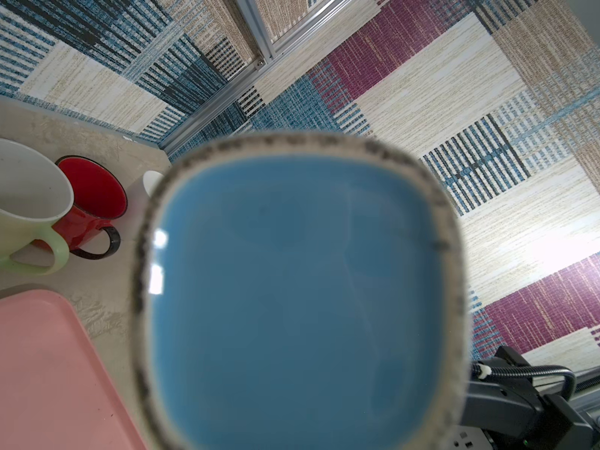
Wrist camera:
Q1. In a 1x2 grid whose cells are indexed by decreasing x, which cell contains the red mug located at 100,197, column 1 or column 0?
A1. Column 1.

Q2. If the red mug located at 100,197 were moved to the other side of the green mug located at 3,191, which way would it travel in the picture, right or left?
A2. Left.

